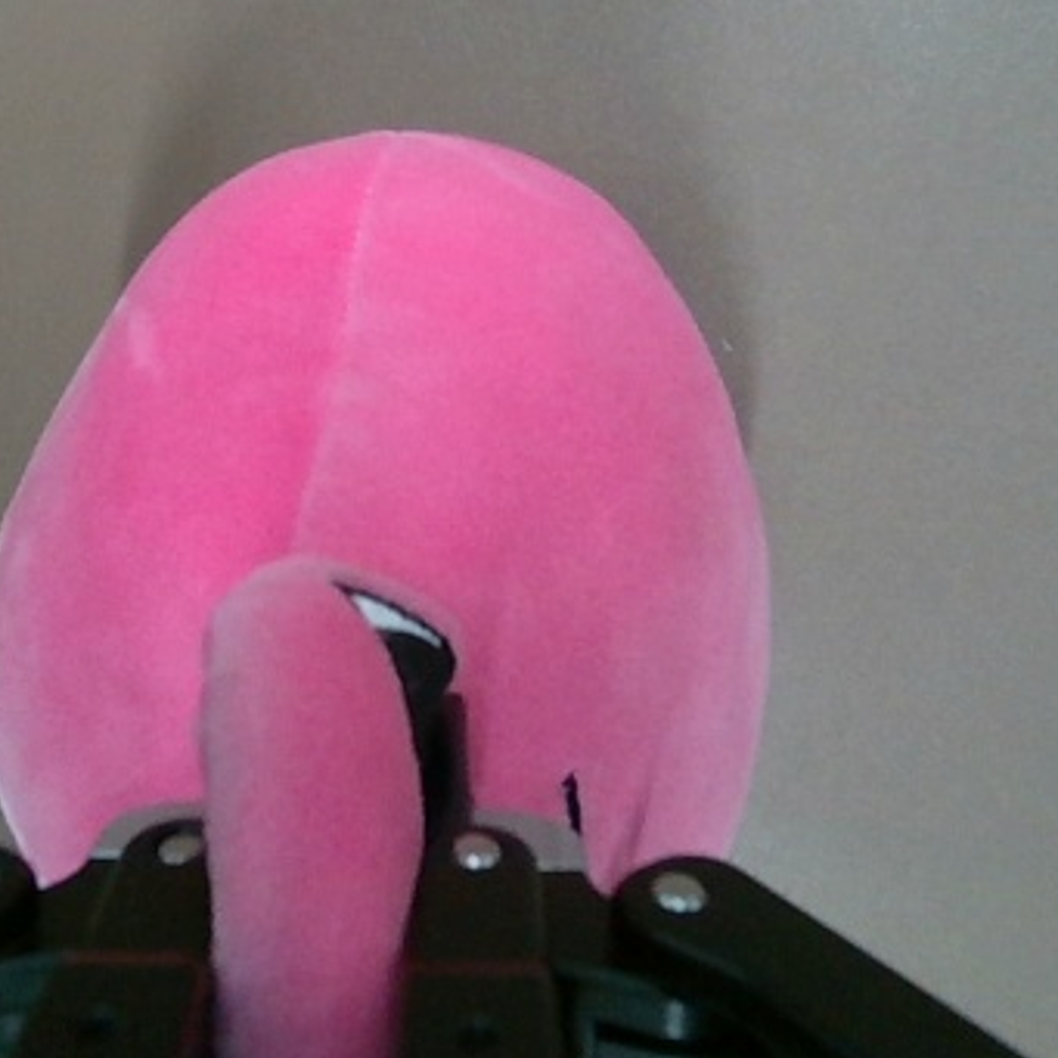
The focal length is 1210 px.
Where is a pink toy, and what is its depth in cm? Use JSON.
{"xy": [401, 370], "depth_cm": 17.7}
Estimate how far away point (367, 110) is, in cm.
28.3
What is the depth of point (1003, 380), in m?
0.267
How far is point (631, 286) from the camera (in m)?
0.202
